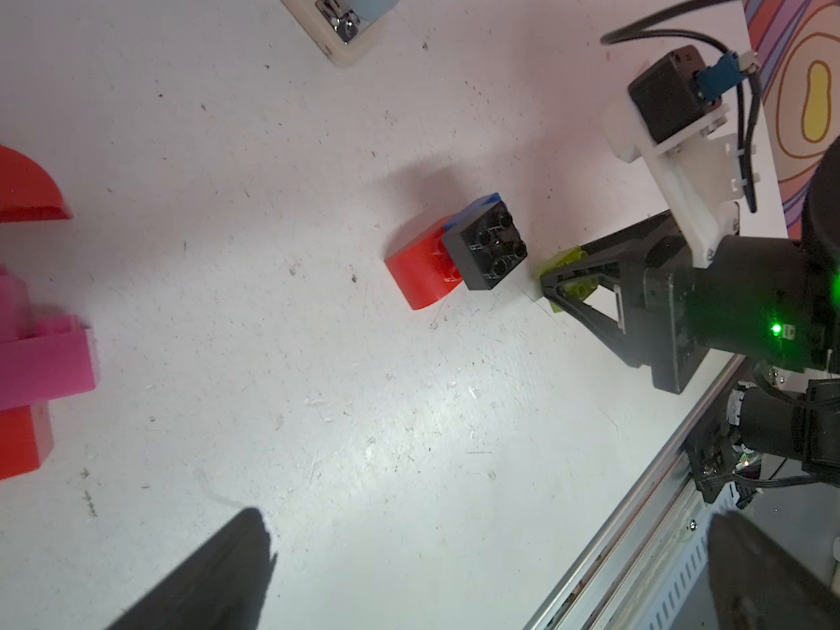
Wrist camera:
Query: Grasp planning: width of the black brick at 488,249?
Result: 0.037m
Query: camera to the black brick at 488,249 distance pls
Result: 0.222m
Query: Q: distance between the black brick at 488,249 and the red brick at 415,270?
Result: 0.045m
